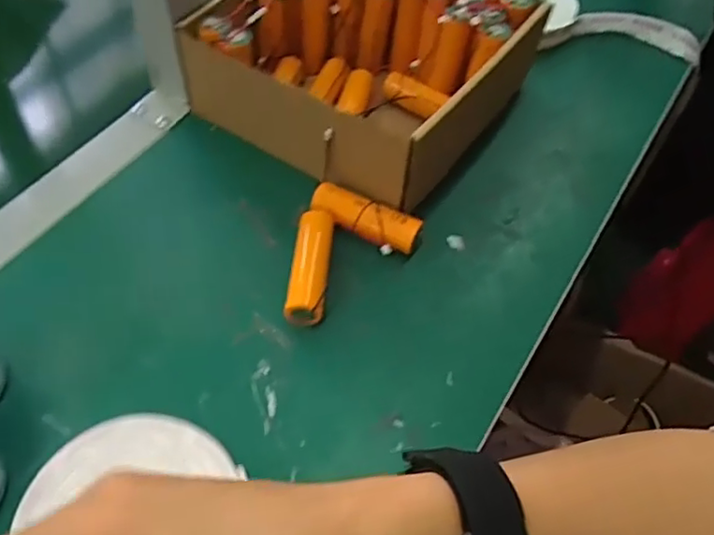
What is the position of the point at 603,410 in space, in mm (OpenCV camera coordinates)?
(305, 177, 790)

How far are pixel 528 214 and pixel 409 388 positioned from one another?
6.36 inches

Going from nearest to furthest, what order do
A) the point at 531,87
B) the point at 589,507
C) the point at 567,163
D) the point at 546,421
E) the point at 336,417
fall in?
1. the point at 589,507
2. the point at 336,417
3. the point at 567,163
4. the point at 531,87
5. the point at 546,421

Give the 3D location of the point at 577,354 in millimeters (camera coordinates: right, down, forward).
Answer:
(302, 120, 872)

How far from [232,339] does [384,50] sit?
0.264 meters

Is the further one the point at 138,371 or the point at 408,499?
the point at 138,371

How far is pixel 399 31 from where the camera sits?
1.558 ft

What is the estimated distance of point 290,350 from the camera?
35.2cm

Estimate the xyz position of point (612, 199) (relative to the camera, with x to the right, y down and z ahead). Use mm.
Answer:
(175, -47, 438)

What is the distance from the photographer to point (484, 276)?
1.298ft

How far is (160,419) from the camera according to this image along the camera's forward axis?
0.993 feet

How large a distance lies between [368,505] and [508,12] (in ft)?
1.201

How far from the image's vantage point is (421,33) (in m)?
0.466

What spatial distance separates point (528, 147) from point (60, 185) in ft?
1.141

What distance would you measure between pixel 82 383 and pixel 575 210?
33.4 cm

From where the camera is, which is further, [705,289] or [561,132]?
[705,289]

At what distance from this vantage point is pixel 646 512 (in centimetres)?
24.1

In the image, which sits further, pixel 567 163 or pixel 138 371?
pixel 567 163

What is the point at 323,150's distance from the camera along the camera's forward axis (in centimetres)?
39.6

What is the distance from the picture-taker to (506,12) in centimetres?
44.0

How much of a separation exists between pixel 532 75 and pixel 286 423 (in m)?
0.373

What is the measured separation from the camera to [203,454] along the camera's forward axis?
295mm

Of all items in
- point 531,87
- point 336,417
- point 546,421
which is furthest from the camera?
point 546,421
